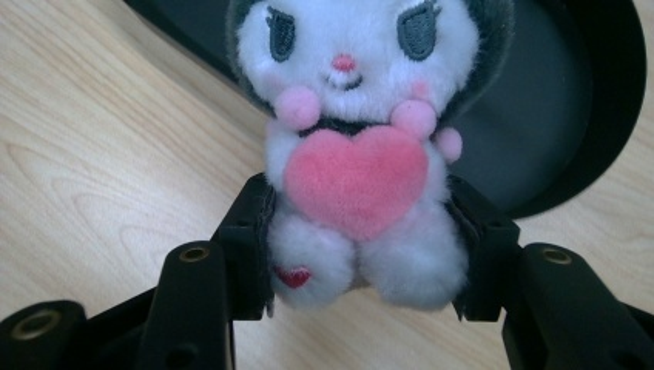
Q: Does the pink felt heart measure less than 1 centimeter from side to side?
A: no
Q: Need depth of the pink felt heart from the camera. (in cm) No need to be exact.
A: 6 centimeters
